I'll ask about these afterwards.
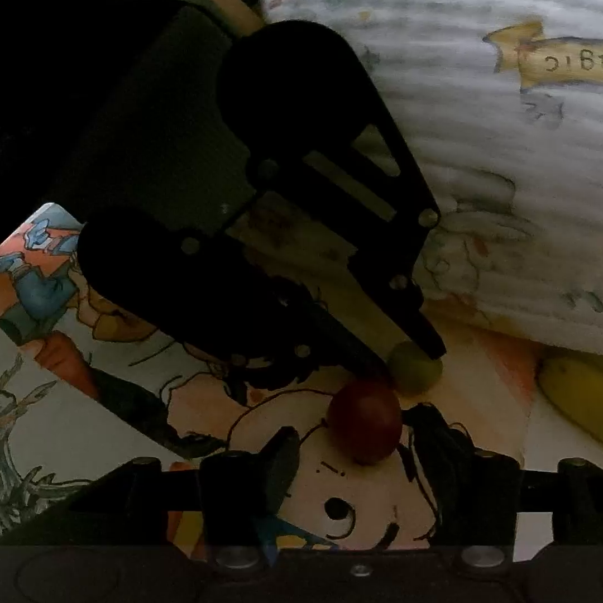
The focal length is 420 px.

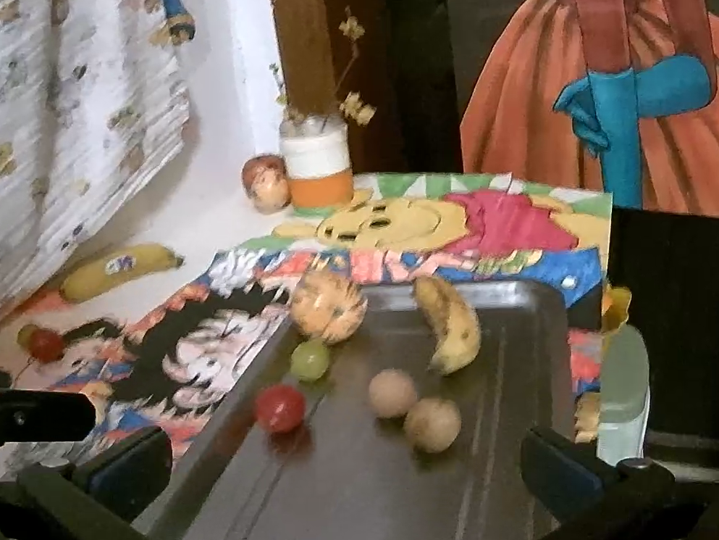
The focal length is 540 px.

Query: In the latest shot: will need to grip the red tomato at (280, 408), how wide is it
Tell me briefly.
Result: The breadth of the red tomato at (280, 408) is about 30 mm.
